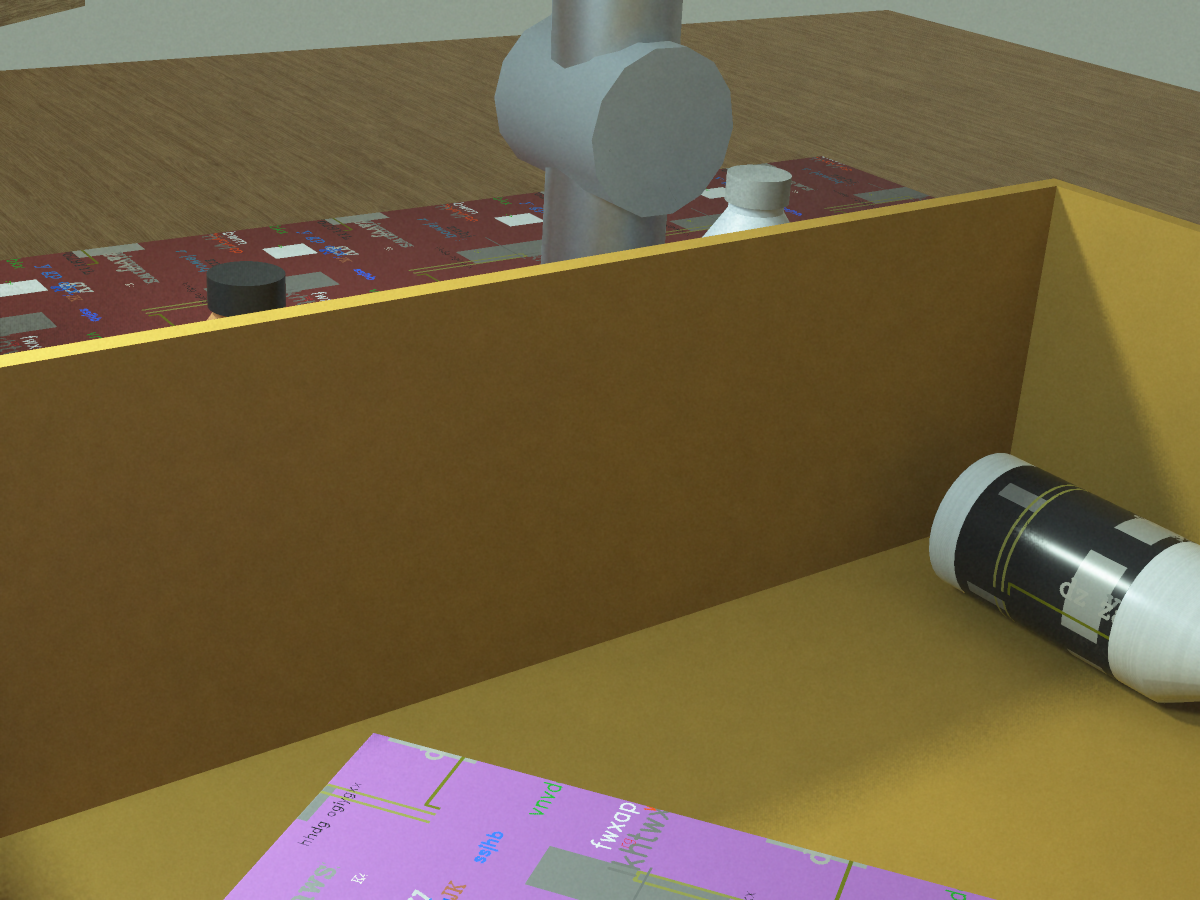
* **farthest of the point at (341,672) and the point at (10,629):** point at (341,672)
* **true distance the point at (10,629) to the point at (1054,499) (centimeters):** 41.8
* **direct distance the point at (959,595)–the point at (124,775) (centimeters):** 37.4
* **the point at (124,775) observed depth (centimeters):** 59.7
* **distance from camera to the point at (959,595) (centimeters):** 77.4
* **the point at (878,658) behind the point at (610,788) (depth) (centimeters):** 9.5
* **the point at (341,672)–the point at (878,658) distance (centimeters):** 22.7
